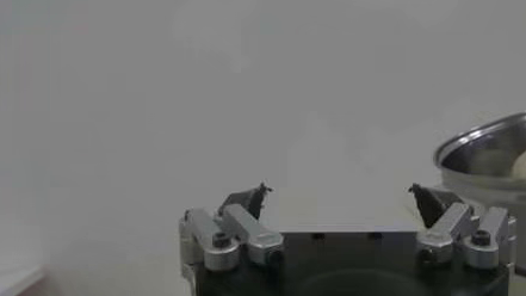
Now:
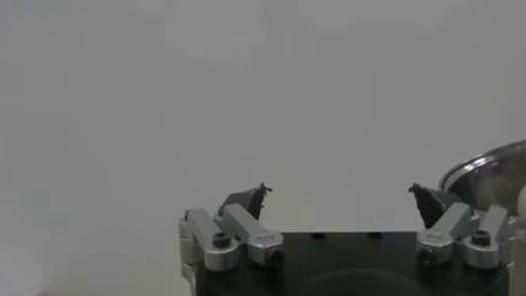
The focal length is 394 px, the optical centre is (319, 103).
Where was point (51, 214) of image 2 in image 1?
[49, 191]
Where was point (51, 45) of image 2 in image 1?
[45, 23]
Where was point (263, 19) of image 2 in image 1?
out of view
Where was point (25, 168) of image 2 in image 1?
[22, 147]
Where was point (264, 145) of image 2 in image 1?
[260, 122]
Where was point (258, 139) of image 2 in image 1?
[254, 116]
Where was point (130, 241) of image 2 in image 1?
[128, 218]
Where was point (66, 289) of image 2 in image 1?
[65, 265]
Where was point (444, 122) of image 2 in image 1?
[439, 100]
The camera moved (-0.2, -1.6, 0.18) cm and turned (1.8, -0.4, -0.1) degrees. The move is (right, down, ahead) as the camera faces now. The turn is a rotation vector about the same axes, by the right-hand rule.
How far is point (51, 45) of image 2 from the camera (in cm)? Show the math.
Same point in image 1: (45, 23)
Lens distortion: small
Without the rotation = (45, 23) rotated by (-1.8, 0.4, 0.1) degrees = (51, 36)
Shift in y = 36 − 45 = -9 px, too small to triangulate
Depth ≈ 62.4 cm
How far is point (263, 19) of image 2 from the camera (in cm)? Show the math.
Same point in image 1: out of view, so can't triangulate
Depth ≈ 63.8 cm
